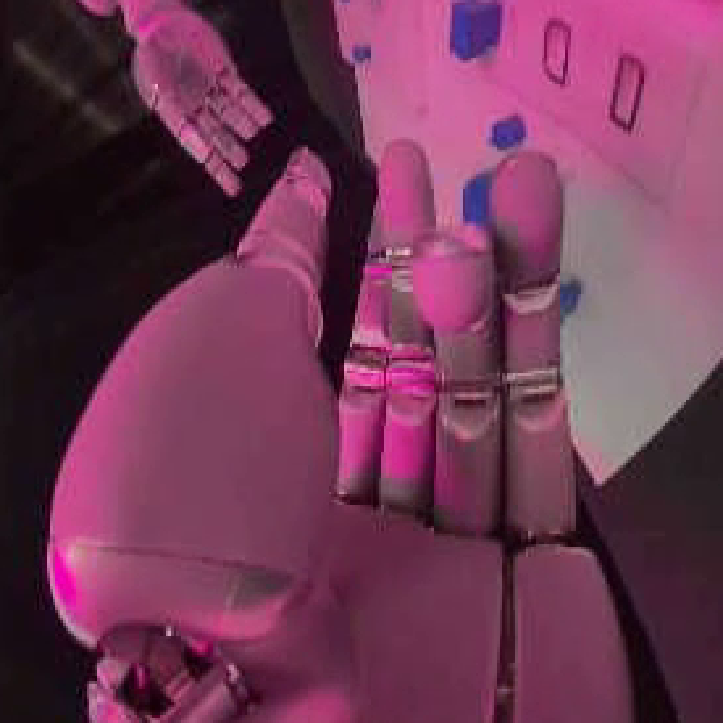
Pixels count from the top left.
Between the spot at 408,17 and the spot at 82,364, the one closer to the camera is the spot at 408,17.
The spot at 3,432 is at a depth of 0.71 metres.
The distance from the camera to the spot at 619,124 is 0.11 metres.
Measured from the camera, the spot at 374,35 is 0.25 metres away.
